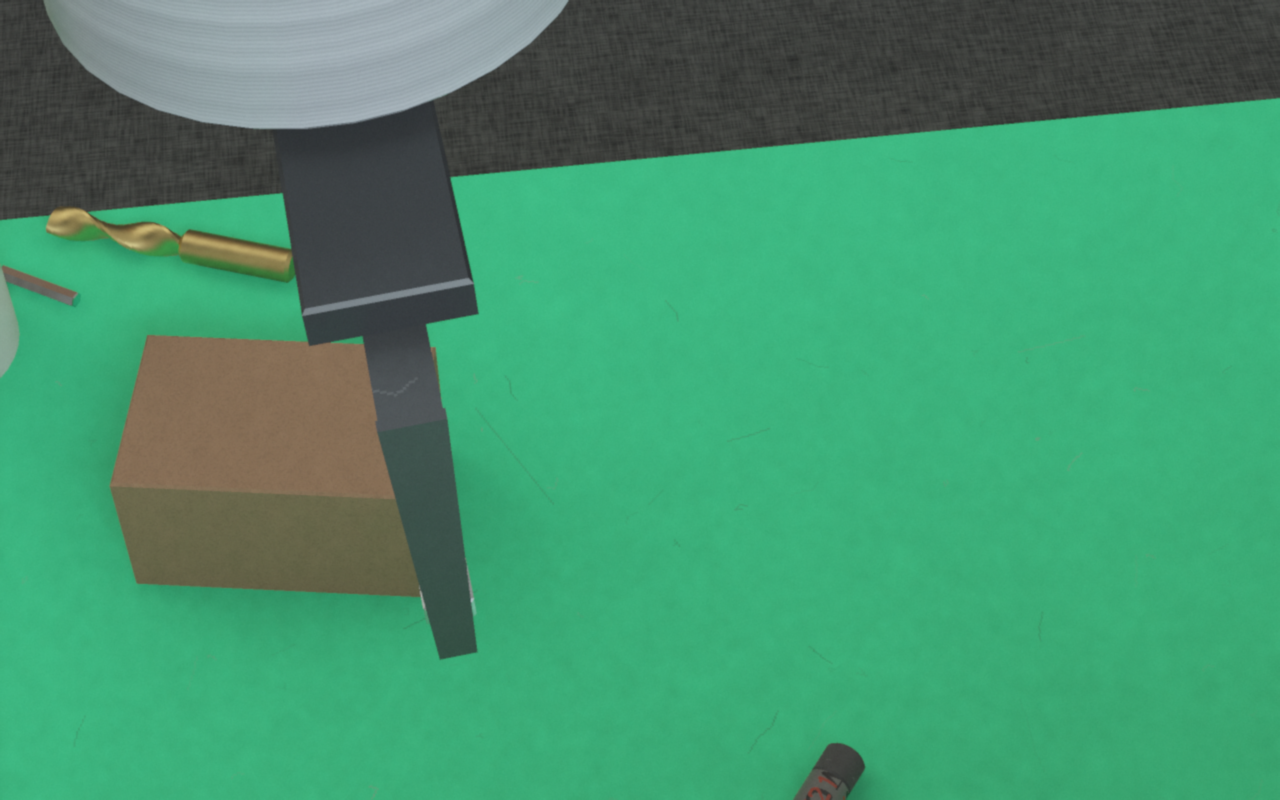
lens-to-spot at (208, 246) distance: 87 cm
lens-to-box located at (258, 470) distance: 76 cm
lens-to-spot at (213, 415) distance: 77 cm
